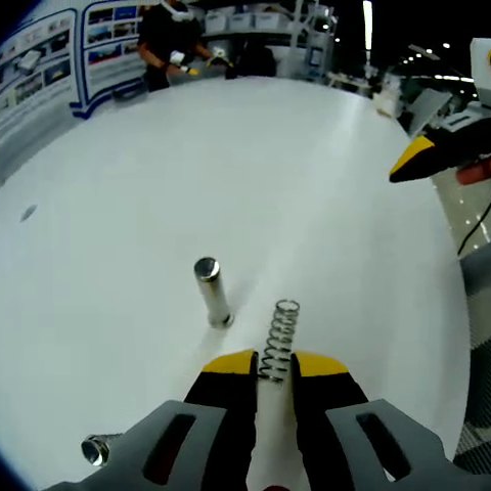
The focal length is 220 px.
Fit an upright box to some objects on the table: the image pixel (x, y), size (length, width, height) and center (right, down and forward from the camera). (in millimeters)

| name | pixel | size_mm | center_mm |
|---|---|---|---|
| silver metal cylinder | [207, 271] | [12, 12, 58] | [-16, 30, 112] |

